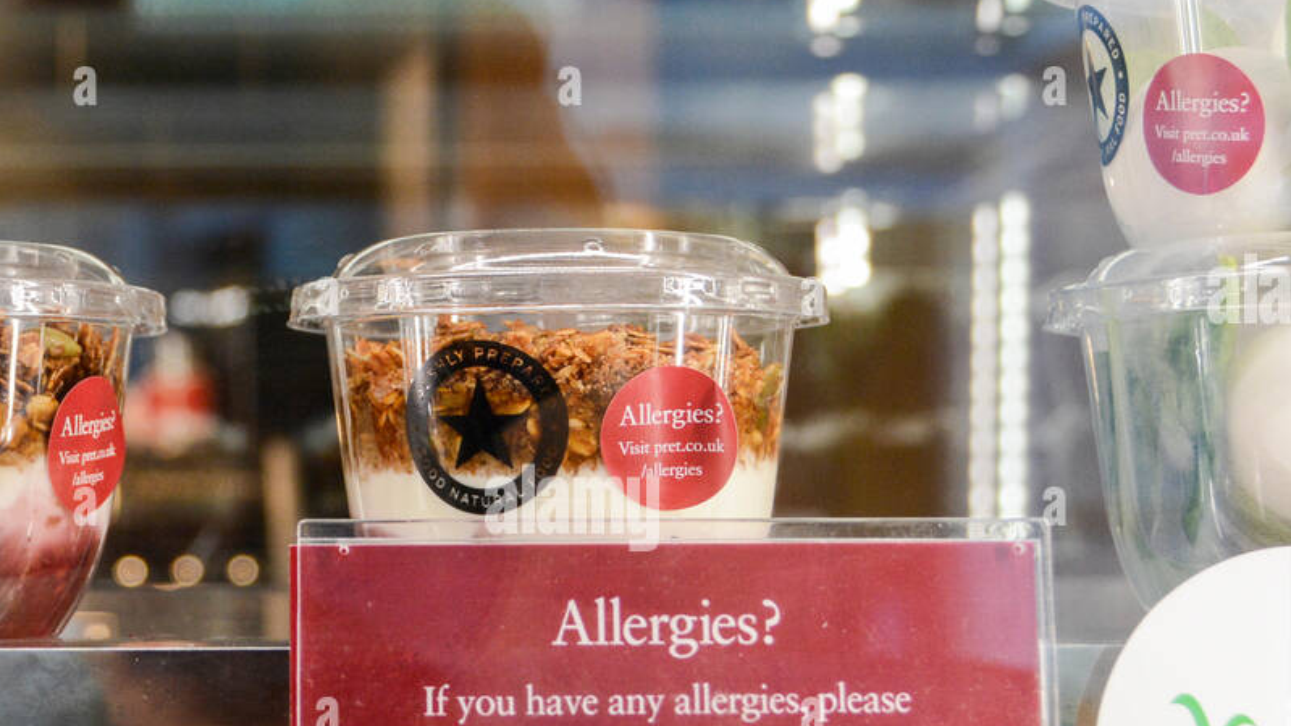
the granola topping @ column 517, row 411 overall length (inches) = 3.3
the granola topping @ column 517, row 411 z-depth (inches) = 19.2
